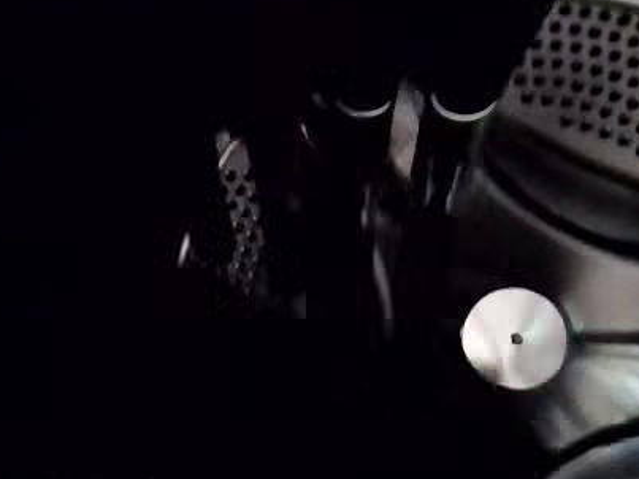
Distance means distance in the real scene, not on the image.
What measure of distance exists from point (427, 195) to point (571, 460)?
109mm

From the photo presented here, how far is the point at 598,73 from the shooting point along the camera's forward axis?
37.3cm

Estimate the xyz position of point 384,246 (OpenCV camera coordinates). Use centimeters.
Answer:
(2.2, 0.3, 16.9)

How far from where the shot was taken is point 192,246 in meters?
0.173

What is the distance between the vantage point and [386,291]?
0.171 meters

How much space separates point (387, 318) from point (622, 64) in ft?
1.032

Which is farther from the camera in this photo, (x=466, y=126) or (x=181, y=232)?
(x=181, y=232)

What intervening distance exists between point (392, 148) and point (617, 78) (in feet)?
0.980

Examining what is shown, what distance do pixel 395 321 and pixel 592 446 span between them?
0.085m

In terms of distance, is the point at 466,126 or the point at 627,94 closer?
the point at 466,126

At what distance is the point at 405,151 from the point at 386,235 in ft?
0.089

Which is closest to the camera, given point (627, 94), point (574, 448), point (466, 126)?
point (466, 126)

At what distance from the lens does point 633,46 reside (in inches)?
14.59

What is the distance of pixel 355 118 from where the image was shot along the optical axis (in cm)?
12.1

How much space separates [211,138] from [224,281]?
4.8 cm

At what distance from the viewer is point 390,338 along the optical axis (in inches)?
6.69

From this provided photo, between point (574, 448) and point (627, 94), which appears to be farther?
point (627, 94)

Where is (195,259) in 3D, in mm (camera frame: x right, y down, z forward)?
(-42, 7, 173)

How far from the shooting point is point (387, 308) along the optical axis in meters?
0.171

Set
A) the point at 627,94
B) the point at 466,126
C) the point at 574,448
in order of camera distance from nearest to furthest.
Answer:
the point at 466,126
the point at 574,448
the point at 627,94

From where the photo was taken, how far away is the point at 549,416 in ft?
0.554

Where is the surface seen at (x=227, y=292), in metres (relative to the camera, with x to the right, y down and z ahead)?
(-0.032, 0.019, 0.173)

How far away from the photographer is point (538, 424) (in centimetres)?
16.9
